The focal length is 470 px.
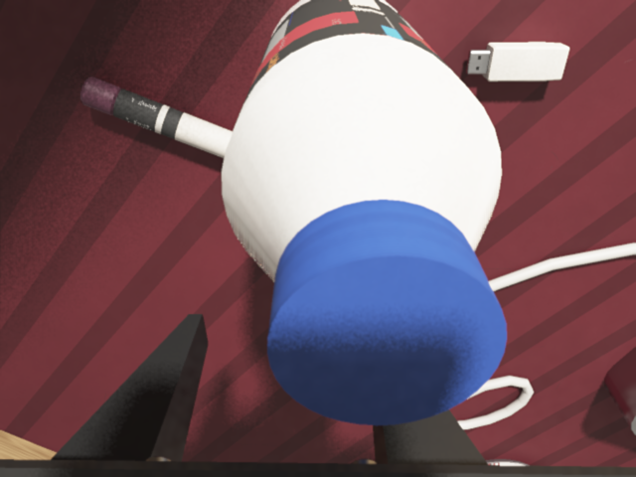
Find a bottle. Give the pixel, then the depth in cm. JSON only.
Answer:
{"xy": [377, 266], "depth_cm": 5.3}

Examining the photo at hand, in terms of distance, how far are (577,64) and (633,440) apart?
9.96 inches

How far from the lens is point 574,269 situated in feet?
0.740

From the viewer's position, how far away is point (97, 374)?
265 mm

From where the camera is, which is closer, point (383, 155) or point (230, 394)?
point (383, 155)

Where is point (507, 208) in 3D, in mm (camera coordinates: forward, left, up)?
(207, -83, 13)

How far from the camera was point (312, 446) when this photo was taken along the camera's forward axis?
30.3 centimetres

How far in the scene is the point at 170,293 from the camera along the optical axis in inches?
9.18

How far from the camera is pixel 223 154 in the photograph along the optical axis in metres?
0.182

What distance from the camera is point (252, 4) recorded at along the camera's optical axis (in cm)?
16.2

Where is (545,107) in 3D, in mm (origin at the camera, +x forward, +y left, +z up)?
(182, -87, 50)

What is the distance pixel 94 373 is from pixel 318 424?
0.438 feet

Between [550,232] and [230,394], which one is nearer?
[550,232]

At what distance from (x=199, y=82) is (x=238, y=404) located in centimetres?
18.7

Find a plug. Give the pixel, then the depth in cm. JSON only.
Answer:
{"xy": [519, 62], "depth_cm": 16.5}

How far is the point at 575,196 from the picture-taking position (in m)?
0.204

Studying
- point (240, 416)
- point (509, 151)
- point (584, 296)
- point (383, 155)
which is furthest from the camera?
point (240, 416)

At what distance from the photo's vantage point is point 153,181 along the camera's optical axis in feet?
0.654

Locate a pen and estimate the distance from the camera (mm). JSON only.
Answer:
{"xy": [154, 116], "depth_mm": 174}

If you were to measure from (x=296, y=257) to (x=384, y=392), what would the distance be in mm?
22
